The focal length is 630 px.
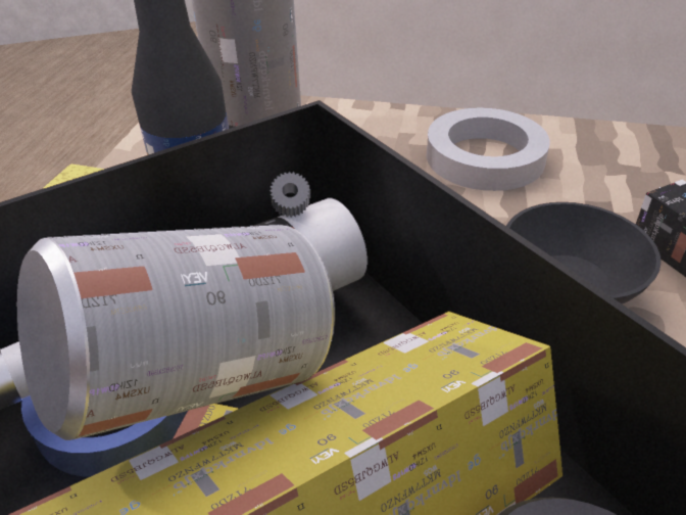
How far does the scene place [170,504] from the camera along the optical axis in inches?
8.77

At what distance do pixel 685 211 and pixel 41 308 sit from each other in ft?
1.436

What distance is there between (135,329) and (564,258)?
1.211ft

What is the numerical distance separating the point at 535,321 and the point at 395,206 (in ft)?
0.403

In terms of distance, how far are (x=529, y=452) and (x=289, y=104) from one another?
0.409 metres

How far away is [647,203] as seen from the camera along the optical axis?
1.603 ft

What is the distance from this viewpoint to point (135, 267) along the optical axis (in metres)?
0.226

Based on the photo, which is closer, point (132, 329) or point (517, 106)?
point (132, 329)

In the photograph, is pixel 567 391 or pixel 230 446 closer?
pixel 230 446

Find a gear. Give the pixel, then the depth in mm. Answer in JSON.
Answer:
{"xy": [288, 186], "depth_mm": 404}

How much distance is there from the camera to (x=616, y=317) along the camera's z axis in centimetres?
28.9

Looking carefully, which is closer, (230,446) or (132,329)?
(132,329)

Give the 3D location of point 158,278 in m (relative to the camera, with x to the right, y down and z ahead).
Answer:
(-0.066, 0.007, 0.228)

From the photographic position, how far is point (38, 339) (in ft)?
0.771

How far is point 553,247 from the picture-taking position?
49.6cm

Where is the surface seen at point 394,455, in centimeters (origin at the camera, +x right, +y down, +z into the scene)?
(2.0, 7.5, 24.0)

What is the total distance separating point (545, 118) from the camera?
0.675 meters

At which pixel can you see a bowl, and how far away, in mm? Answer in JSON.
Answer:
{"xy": [593, 245], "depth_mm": 490}

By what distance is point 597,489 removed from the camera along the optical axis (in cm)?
34.4

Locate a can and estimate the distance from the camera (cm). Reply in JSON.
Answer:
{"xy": [167, 322], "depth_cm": 22.4}
